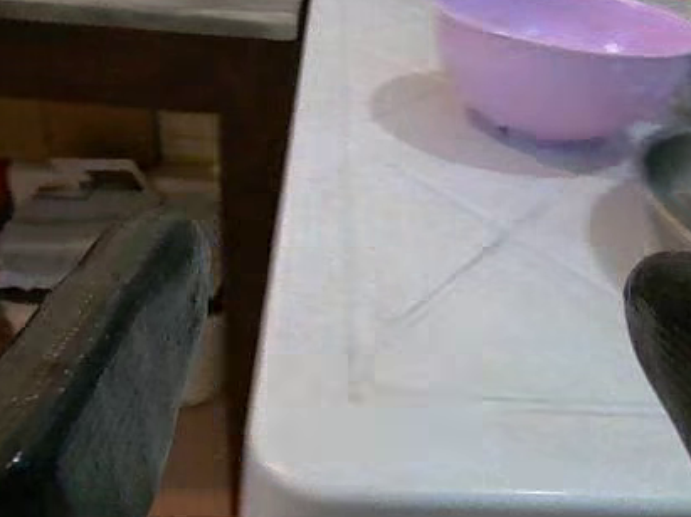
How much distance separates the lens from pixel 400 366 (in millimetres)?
215

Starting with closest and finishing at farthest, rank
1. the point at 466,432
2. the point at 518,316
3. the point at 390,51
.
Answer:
the point at 466,432 → the point at 518,316 → the point at 390,51

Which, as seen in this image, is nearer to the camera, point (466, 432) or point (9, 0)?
point (466, 432)

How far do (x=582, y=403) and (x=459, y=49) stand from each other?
0.194 m

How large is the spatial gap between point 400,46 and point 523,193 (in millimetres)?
208

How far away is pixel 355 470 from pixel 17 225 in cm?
93.9

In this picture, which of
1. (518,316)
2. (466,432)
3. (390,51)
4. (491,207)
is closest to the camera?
(466,432)

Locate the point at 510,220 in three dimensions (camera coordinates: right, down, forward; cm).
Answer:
(7.2, -1.7, 29.4)

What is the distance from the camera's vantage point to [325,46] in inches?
18.24

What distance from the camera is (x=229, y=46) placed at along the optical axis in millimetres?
521

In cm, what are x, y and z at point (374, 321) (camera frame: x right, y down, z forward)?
(1.0, 2.1, 23.2)

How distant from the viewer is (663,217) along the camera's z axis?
0.252 meters

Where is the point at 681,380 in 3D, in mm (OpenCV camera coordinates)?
(44, 16, 88)

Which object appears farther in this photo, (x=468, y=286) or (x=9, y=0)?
(x=9, y=0)

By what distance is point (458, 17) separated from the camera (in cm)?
32.1

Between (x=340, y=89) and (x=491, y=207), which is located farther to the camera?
(x=340, y=89)

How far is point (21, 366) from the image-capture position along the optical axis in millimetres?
65

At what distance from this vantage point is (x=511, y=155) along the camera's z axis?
0.345 m

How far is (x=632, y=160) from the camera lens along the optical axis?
1.138 ft

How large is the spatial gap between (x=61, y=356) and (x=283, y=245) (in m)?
0.201

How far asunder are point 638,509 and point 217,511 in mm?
856

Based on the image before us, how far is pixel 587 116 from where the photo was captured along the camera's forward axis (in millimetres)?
317

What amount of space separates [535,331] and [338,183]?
0.384 feet
